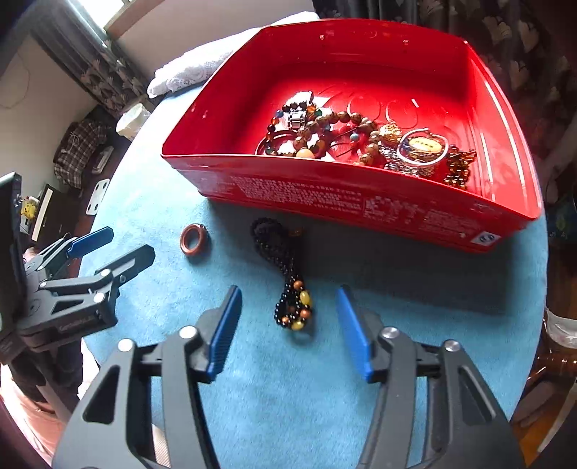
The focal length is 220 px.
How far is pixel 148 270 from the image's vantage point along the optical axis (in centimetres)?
19.1

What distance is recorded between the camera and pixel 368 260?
0.143 m

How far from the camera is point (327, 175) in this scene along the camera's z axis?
0.338 ft

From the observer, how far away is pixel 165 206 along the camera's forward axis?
0.693ft

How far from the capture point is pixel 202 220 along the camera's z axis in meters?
0.190

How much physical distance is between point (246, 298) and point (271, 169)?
0.095 meters

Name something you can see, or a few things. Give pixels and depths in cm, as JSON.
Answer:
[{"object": "cloth", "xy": [415, 307], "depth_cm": 12.5}, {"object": "beads", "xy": [290, 285], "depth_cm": 13.8}, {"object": "tin", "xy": [325, 191], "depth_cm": 11.8}]

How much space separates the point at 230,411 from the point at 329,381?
0.082m

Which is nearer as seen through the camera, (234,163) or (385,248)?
(234,163)

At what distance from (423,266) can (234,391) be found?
6.50 inches

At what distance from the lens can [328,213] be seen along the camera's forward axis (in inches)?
5.70

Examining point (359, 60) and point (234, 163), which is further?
point (359, 60)

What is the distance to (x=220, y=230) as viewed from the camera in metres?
0.181

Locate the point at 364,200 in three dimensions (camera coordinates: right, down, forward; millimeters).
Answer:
(41, -20, 114)

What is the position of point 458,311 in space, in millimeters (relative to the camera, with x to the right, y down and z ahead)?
(117, 51, 113)

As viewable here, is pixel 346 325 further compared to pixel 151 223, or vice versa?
pixel 151 223

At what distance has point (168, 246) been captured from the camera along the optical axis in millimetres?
192

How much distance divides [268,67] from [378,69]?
0.141m
